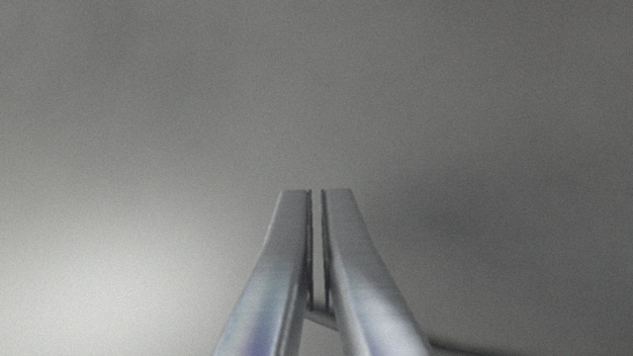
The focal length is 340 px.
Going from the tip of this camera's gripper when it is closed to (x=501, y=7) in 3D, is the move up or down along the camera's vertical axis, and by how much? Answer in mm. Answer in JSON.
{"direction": "up", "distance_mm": 81}

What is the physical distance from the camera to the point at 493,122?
0.432 feet

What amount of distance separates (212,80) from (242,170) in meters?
0.052

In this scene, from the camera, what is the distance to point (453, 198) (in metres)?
0.131

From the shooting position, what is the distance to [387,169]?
0.140 meters

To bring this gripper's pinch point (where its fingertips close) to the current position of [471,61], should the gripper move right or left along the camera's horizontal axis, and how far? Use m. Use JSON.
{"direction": "right", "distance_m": 0.063}

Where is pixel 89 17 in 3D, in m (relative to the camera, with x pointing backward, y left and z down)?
(-0.205, 0.137, -0.097)

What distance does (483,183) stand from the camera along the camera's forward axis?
12.9cm

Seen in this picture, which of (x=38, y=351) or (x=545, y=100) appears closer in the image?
(x=545, y=100)

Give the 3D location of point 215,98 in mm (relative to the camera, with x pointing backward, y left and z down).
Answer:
(-169, 51, -40)

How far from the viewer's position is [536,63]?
5.17 inches

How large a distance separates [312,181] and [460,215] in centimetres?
6.1

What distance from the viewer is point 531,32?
0.134 m

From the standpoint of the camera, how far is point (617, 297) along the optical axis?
11.1 centimetres

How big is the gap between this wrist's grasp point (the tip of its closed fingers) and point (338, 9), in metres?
0.101

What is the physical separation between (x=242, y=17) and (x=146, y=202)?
106 millimetres

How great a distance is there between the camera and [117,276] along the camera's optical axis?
0.166 m

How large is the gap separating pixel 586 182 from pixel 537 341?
0.190 feet

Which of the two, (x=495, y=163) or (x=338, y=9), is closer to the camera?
(x=495, y=163)

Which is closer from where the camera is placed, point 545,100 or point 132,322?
point 545,100

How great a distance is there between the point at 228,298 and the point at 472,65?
142 mm

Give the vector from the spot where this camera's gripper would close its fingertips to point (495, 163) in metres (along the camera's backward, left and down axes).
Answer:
(-0.013, -0.068, -0.017)

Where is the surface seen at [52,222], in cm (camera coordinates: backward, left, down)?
(-18.4, 14.3, 2.4)

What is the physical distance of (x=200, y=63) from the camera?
0.176 m
